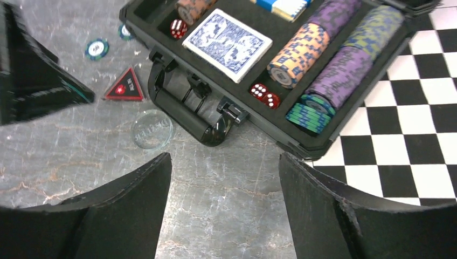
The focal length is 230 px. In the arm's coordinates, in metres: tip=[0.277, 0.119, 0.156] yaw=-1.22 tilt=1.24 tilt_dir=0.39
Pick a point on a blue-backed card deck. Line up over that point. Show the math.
Blue-backed card deck: pixel (224, 41)
Spot straight below the gripper: (239, 184)
Offset right in the image ≈ -0.011 m
Offset up in the image ≈ 0.159 m
Image right, in the arm's axes = (cos(yaw), sin(yaw)) = (cos(-1.22), sin(-1.22)) = (0.344, -0.939)
Image up, in the arm's axes = (-sin(yaw), cos(yaw)) = (0.939, 0.344)
Move = offset right * image right + offset up * image up = -0.011 * (0.344, -0.939) + 0.159 * (0.939, 0.344) = (0.146, 0.065) m
New position = tip + move = (0.277, 0.119) + (0.146, 0.065) = (0.423, 0.184) m
Length of the move = sqrt(0.146^2 + 0.065^2) = 0.160 m
Already lined up (within 0.02 m)? 0.160 >= 0.02, so no
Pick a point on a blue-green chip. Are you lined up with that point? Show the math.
Blue-green chip: pixel (97, 48)
Spot straight below the gripper: (239, 184)
Offset right in the image ≈ -0.224 m
Offset up in the image ≈ 0.216 m
Image right, in the arm's axes = (cos(yaw), sin(yaw)) = (cos(-1.22), sin(-1.22)) = (0.344, -0.939)
Image up, in the arm's axes = (-sin(yaw), cos(yaw)) = (0.939, 0.344)
Move = offset right * image right + offset up * image up = -0.224 * (0.344, -0.939) + 0.216 * (0.939, 0.344) = (0.126, 0.285) m
New position = tip + move = (0.277, 0.119) + (0.126, 0.285) = (0.403, 0.404) m
Length of the move = sqrt(0.126^2 + 0.285^2) = 0.312 m
Lined up (within 0.02 m)? 0.312 >= 0.02, so no
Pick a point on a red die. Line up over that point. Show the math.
Red die: pixel (178, 27)
Spot straight below the gripper: (239, 184)
Offset right in the image ≈ -0.074 m
Offset up in the image ≈ 0.200 m
Image right, in the arm's axes = (cos(yaw), sin(yaw)) = (cos(-1.22), sin(-1.22)) = (0.344, -0.939)
Image up, in the arm's axes = (-sin(yaw), cos(yaw)) = (0.939, 0.344)
Move = offset right * image right + offset up * image up = -0.074 * (0.344, -0.939) + 0.200 * (0.939, 0.344) = (0.162, 0.138) m
New position = tip + move = (0.277, 0.119) + (0.162, 0.138) = (0.439, 0.257) m
Length of the move = sqrt(0.162^2 + 0.138^2) = 0.213 m
Already lined up (within 0.02 m)? 0.213 >= 0.02, so no
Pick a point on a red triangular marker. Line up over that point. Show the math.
Red triangular marker: pixel (124, 91)
Spot straight below the gripper: (239, 184)
Offset right in the image ≈ -0.164 m
Offset up in the image ≈ 0.132 m
Image right, in the arm's axes = (cos(yaw), sin(yaw)) = (cos(-1.22), sin(-1.22)) = (0.344, -0.939)
Image up, in the arm's axes = (-sin(yaw), cos(yaw)) = (0.939, 0.344)
Move = offset right * image right + offset up * image up = -0.164 * (0.344, -0.939) + 0.132 * (0.939, 0.344) = (0.068, 0.199) m
New position = tip + move = (0.277, 0.119) + (0.068, 0.199) = (0.345, 0.318) m
Length of the move = sqrt(0.068^2 + 0.199^2) = 0.210 m
Already lined up (within 0.02 m)? 0.210 >= 0.02, so no
